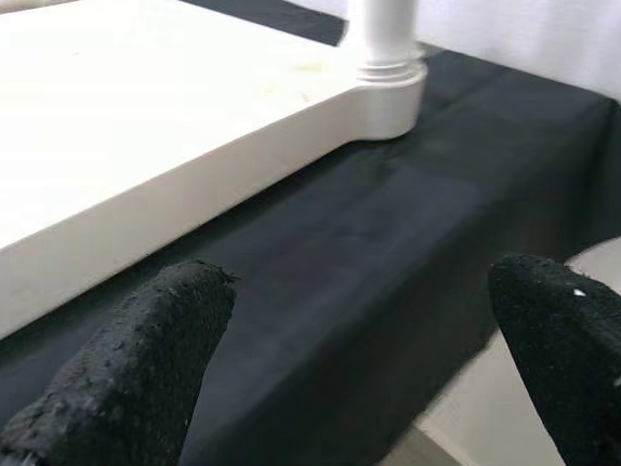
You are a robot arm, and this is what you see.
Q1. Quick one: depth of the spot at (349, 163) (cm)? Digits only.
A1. 27.2

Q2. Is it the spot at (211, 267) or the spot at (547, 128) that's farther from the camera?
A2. spot at (547, 128)

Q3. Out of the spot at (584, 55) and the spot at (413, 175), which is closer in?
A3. spot at (413, 175)

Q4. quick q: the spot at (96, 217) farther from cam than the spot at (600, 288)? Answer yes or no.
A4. yes

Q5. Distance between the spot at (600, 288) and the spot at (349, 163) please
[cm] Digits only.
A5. 20.5

